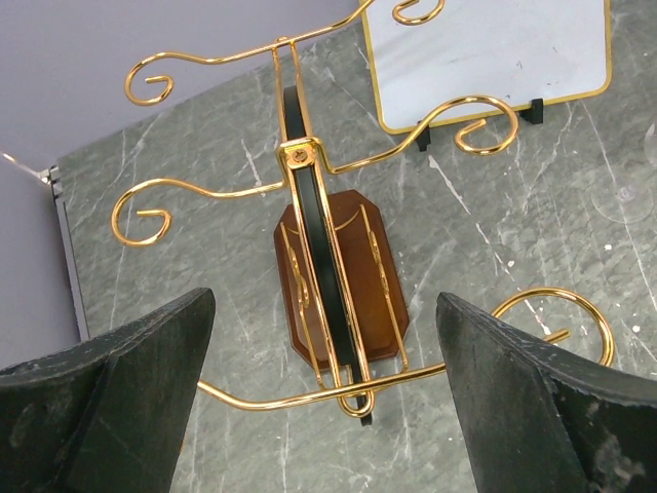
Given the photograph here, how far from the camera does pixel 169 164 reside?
1.933ft

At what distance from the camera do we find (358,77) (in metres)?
0.599

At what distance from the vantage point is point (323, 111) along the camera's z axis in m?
0.585

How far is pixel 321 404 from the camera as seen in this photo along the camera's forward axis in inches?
17.48

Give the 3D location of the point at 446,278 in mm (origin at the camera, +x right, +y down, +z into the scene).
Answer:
(140, 35, 475)

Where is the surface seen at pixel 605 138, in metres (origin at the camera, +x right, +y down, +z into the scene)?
(0.357, -0.143, 0.511)

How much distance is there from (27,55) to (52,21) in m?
0.058

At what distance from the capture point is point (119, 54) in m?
0.530

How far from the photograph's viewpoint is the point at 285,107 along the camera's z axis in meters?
0.244

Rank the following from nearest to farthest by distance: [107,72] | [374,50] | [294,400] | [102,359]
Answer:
[102,359]
[294,400]
[374,50]
[107,72]

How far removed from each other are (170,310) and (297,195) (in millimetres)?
106

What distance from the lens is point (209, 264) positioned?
1.716ft

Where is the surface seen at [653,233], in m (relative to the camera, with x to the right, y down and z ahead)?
(0.378, -0.018, 0.460)

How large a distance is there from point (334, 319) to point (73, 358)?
14.0cm

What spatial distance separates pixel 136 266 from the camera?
1.760 ft

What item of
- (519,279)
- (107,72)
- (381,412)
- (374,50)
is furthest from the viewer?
(107,72)

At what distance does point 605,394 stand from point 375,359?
396mm

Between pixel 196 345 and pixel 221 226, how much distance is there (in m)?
0.424

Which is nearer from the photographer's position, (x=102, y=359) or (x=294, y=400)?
(x=102, y=359)

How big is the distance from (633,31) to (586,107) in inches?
5.93

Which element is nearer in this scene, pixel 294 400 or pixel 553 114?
pixel 294 400

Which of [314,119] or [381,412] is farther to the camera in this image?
[314,119]

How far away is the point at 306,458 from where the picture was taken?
1.401 feet
